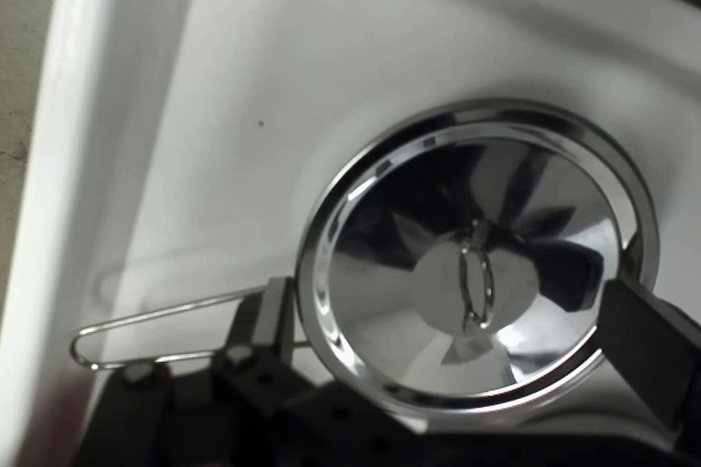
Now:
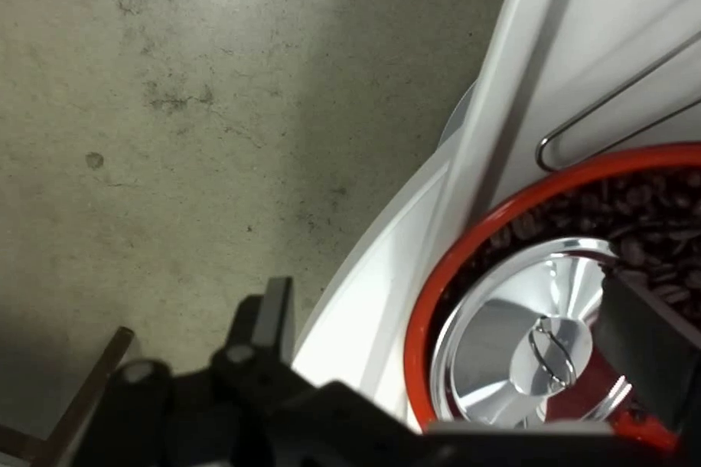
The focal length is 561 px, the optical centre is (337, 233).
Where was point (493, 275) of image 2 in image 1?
out of view
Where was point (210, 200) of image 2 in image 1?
hidden
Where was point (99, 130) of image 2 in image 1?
out of view
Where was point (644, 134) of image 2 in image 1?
hidden
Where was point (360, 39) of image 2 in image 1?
hidden
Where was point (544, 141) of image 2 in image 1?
hidden
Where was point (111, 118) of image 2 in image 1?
out of view
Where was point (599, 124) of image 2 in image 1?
hidden
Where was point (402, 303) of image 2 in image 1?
out of view
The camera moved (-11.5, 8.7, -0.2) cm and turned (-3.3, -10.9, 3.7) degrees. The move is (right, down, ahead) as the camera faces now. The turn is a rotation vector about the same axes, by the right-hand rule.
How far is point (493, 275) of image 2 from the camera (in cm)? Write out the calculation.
Same point in image 1: out of view, so can't triangulate
Depth by eye ≈ 20.0 cm
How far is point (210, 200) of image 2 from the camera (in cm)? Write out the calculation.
Same point in image 1: hidden, so can't triangulate
Depth by eye ≈ 110.2 cm
